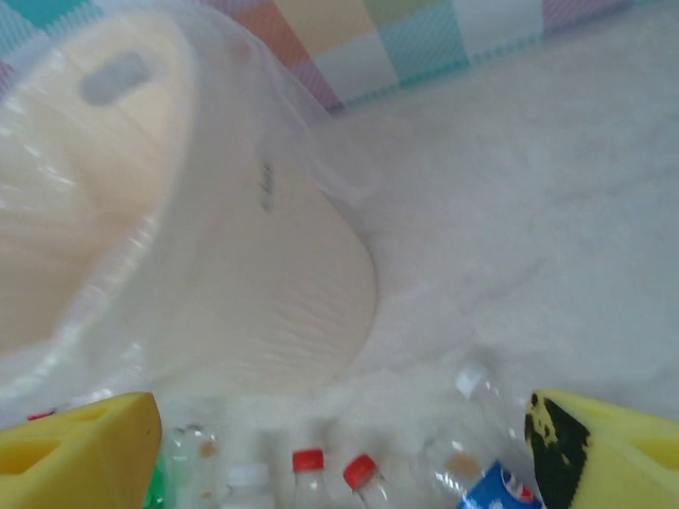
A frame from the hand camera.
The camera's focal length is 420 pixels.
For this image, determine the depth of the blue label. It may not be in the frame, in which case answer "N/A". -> The camera is 30.2cm from the blue label.
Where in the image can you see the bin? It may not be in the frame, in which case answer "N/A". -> (x=212, y=265)
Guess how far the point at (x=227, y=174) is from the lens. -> About 22.1cm from the camera.
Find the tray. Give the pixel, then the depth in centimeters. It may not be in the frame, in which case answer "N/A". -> N/A
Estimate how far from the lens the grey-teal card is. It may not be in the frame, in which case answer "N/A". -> N/A
